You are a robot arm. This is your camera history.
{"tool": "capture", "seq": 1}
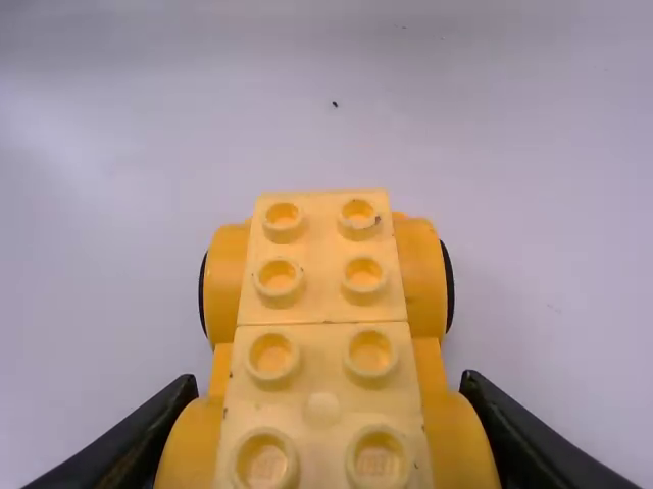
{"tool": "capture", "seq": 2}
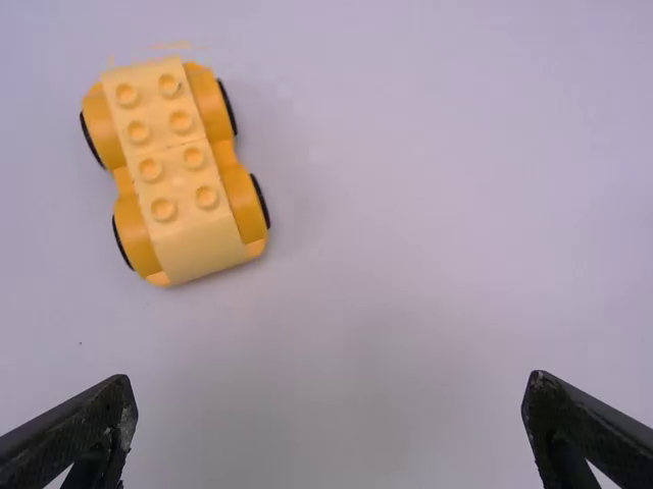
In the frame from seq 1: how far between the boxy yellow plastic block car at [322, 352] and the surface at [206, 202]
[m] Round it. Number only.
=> 0.10
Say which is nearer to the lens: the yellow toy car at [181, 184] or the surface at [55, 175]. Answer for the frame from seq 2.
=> yellow toy car at [181, 184]
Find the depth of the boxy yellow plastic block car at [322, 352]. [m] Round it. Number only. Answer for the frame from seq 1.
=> 0.07
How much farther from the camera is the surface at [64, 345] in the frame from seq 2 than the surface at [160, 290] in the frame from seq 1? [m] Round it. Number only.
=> 0.04
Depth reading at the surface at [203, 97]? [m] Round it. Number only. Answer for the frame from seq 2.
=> 0.17
